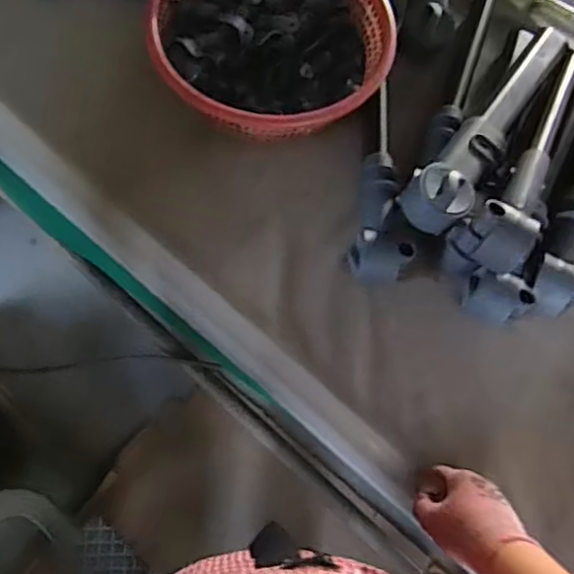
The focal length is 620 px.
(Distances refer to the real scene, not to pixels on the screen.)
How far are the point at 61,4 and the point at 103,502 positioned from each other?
3.217 ft

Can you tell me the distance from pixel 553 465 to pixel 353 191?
39.0cm

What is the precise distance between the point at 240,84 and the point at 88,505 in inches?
37.82

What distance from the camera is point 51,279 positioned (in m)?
1.53

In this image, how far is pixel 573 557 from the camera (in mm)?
664

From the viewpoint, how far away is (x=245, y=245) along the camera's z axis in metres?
0.75

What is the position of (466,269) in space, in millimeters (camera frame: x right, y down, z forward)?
(202, -20, 730)

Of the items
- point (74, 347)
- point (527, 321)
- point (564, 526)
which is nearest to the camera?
point (564, 526)

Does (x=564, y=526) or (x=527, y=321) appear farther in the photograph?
(x=527, y=321)

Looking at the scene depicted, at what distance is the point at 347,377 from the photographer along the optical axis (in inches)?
27.77

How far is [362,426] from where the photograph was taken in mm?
707

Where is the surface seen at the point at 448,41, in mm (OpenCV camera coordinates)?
(216, -337, 872)

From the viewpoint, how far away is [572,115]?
2.743 feet

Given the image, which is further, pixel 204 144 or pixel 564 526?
pixel 204 144

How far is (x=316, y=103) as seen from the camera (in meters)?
0.81

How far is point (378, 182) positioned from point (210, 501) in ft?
2.88

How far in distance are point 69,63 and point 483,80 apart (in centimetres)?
59.4

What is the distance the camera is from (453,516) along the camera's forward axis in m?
0.57

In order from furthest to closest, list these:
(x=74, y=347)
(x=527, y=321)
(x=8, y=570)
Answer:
(x=74, y=347) > (x=8, y=570) > (x=527, y=321)

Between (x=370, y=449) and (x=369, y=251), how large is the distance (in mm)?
222

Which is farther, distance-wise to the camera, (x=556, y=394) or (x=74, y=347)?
(x=74, y=347)

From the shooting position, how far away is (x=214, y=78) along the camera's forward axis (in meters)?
0.79

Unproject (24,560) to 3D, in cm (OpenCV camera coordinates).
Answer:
(-51.6, 53.3, 116.6)
